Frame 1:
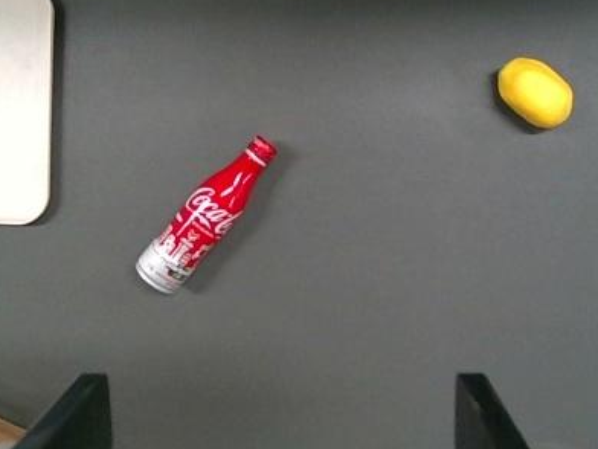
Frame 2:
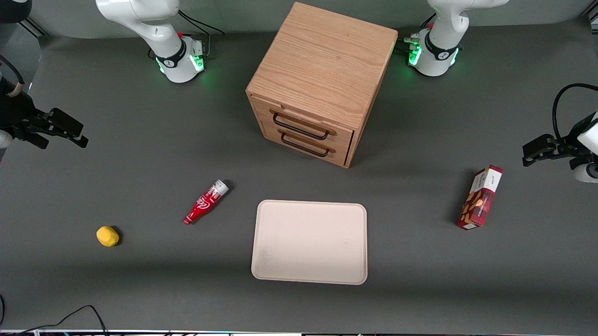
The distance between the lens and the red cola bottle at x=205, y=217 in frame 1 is 61.0 centimetres.
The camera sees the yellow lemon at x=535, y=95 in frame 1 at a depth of 57.7 centimetres.
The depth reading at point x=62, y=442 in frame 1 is 11.9 centimetres.
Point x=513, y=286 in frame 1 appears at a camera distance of 63.8 centimetres.
